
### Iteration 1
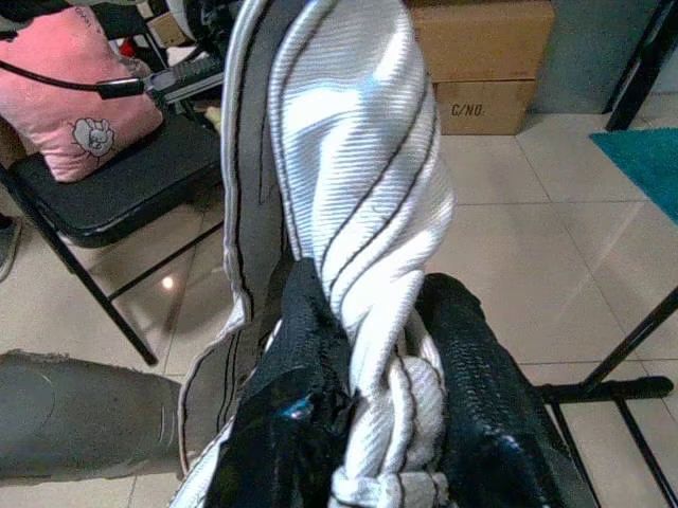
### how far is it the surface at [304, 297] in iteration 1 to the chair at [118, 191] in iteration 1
approx. 36 in


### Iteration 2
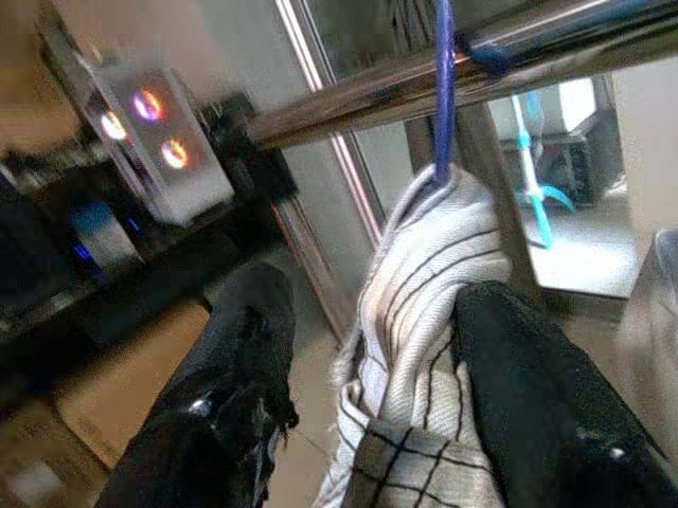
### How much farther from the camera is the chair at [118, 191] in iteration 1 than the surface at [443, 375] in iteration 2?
30 in

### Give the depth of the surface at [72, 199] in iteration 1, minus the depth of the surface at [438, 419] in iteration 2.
30 in

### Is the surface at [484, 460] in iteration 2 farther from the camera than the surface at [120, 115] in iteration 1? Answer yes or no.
no

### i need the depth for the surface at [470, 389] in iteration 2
approx. 3 in

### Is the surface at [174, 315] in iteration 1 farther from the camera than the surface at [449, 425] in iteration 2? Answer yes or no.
yes

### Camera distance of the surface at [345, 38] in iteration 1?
approx. 3 in

